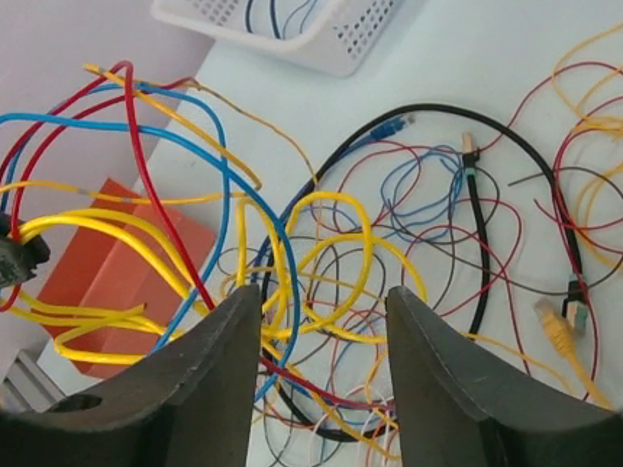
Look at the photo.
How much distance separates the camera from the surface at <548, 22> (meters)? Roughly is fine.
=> 0.49
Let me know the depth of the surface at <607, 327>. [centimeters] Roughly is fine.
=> 37
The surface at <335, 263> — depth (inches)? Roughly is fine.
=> 21
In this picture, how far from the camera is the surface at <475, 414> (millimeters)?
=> 68
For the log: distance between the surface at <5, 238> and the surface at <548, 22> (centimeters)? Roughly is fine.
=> 48
